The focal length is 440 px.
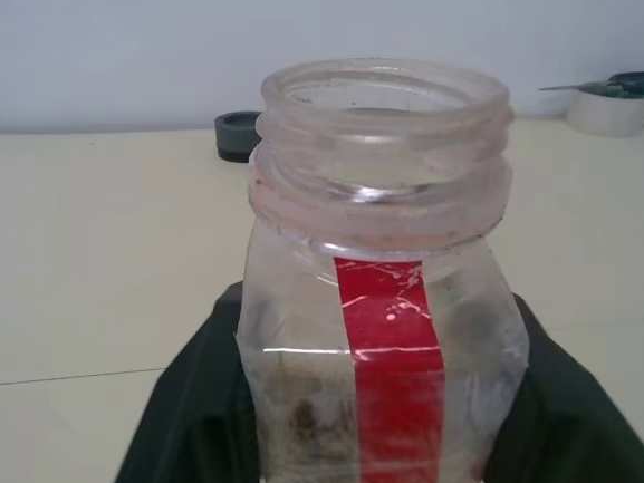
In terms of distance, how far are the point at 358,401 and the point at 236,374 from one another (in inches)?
0.70

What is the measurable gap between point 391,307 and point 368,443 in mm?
20

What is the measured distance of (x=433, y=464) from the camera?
6.4cm

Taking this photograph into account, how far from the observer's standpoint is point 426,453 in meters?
0.063

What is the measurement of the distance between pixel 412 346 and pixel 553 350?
0.081 ft

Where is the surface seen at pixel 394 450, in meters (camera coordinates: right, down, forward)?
(0.010, 0.030, 0.063)

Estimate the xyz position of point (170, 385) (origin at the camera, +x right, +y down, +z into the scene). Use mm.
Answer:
(-23, 21, 65)

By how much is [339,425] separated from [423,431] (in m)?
0.012

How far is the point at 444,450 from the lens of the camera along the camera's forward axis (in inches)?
2.48

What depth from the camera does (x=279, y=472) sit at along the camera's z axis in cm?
6.7

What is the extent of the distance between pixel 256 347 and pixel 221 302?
0.049 feet

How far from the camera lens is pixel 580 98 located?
0.576 m

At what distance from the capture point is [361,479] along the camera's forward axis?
66 millimetres

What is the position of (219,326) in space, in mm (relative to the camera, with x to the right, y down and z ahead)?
(-17, 14, 71)

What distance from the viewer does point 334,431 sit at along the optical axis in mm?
62

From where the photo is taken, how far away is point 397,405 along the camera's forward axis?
0.060 m

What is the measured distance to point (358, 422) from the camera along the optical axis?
6.1cm
